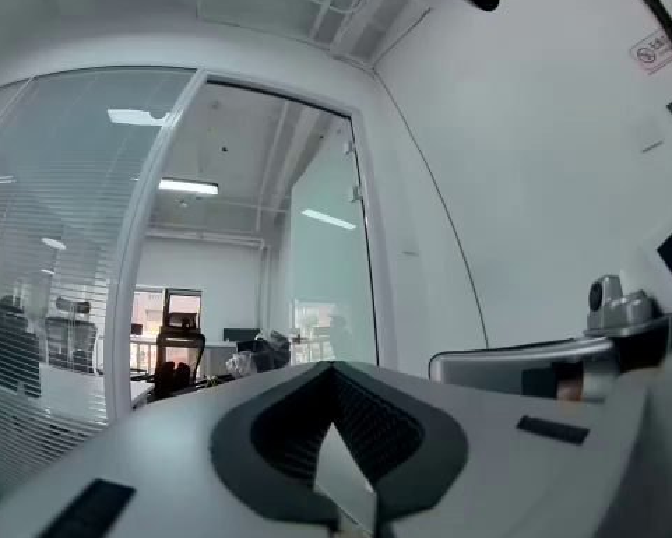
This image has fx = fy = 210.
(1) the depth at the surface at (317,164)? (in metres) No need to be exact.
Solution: Approx. 1.52 metres.
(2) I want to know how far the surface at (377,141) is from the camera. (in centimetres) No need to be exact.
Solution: Approx. 118 centimetres.
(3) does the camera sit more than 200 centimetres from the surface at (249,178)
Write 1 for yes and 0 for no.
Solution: 1
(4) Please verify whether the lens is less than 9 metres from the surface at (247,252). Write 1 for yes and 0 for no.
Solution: 1
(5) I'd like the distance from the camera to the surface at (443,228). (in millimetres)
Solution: Approx. 930 millimetres.
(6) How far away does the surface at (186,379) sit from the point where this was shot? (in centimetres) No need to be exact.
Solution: Approx. 150 centimetres.
